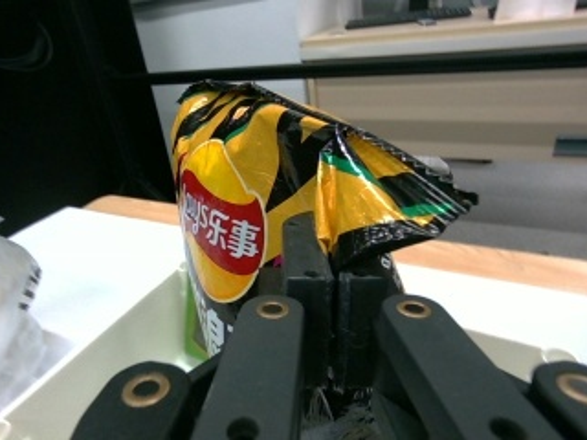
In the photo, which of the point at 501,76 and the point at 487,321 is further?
the point at 501,76

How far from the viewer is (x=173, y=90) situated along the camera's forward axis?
156.9 cm

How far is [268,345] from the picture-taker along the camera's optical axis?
61 millimetres

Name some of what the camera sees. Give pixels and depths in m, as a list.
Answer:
- bag (263, 173): 0.122 m

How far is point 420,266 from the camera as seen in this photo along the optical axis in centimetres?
45.7

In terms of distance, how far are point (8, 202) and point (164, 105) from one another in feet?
2.15

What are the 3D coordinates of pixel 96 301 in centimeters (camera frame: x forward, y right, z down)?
(44.5, -22.4, 9.3)

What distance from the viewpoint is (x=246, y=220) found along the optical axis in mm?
131

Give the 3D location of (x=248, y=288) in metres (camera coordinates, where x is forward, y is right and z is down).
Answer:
(0.137, -0.015, 0.024)

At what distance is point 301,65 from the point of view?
109.3 centimetres

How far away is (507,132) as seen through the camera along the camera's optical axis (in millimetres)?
1255

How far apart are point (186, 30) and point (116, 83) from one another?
32.9cm

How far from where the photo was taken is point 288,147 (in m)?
0.11

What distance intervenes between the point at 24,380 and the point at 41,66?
4.789 ft

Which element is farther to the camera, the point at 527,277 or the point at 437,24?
the point at 437,24

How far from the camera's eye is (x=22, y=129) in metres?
1.35

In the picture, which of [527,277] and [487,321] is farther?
[527,277]
